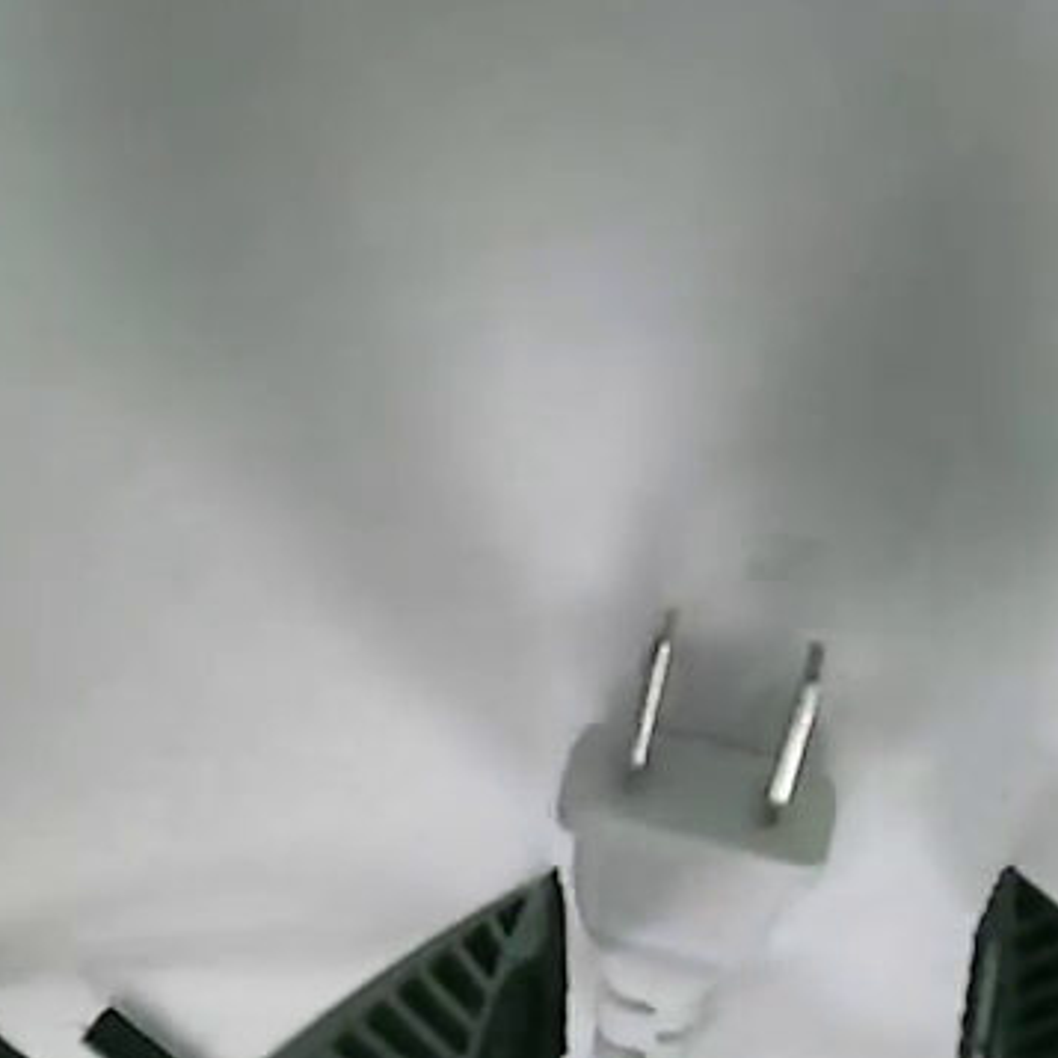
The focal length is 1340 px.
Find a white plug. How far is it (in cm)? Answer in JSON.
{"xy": [700, 837], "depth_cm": 11.6}
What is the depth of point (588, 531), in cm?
11.8
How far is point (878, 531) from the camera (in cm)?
11.3
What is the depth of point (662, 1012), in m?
0.13
